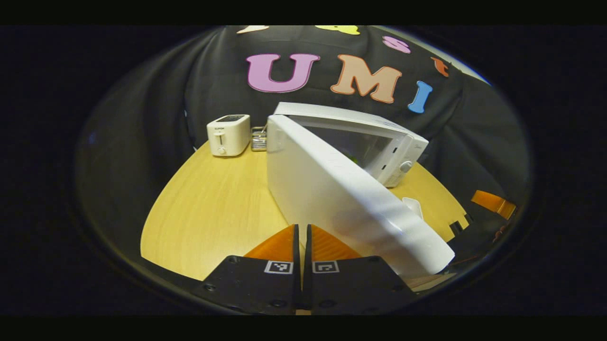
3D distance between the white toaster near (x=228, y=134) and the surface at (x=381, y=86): 71.9 cm
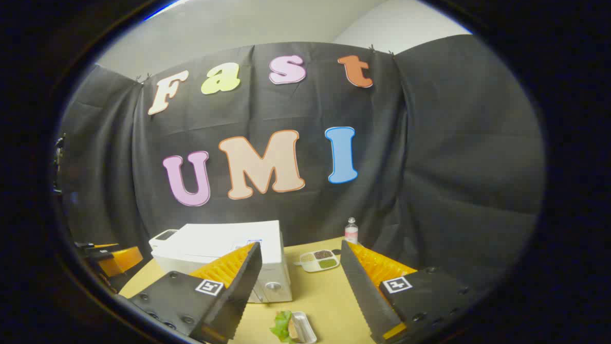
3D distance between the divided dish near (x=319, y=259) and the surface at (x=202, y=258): 50.0 cm
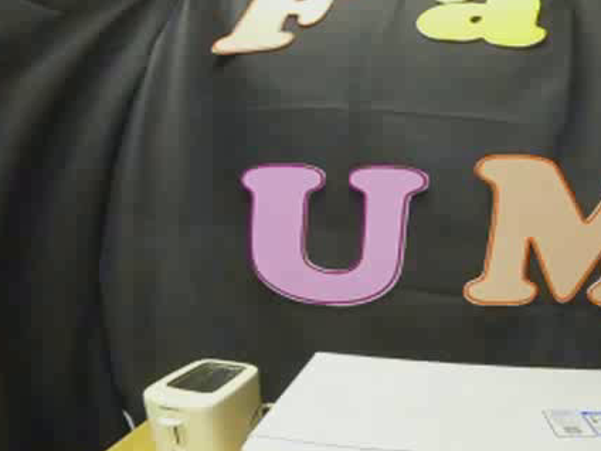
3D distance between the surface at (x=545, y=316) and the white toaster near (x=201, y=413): 54.1 cm
